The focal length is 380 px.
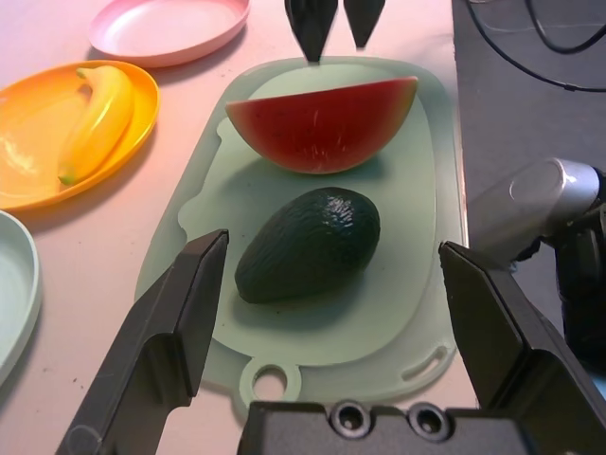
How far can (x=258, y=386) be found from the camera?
0.20 metres

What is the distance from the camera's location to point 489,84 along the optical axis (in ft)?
5.63

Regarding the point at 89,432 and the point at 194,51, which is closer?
the point at 89,432

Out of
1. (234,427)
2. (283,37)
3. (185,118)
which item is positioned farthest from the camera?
(283,37)

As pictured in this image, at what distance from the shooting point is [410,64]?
1.240ft

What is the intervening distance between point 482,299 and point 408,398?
116 mm

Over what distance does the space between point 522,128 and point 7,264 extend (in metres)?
1.74

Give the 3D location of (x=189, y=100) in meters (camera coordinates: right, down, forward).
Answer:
(-0.112, -0.127, 0.369)

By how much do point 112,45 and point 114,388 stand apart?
47.9cm

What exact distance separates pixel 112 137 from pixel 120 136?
19 mm

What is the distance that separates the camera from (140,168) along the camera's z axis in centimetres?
31.6

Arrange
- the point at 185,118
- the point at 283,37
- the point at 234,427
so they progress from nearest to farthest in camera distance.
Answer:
the point at 234,427
the point at 185,118
the point at 283,37

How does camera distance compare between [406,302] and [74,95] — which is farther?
[74,95]

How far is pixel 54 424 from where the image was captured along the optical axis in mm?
201

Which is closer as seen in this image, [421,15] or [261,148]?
[261,148]

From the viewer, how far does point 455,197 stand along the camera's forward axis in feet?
0.88

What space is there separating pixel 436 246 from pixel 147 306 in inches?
7.88

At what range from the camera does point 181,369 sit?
84 mm

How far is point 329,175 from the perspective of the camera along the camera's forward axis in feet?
0.95

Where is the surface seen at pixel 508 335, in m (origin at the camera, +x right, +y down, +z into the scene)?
(0.046, 0.024, 0.083)

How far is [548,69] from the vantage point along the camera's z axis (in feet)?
5.66

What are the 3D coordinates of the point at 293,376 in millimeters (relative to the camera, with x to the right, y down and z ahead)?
(-5, 78, 198)

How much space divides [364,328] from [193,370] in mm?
140
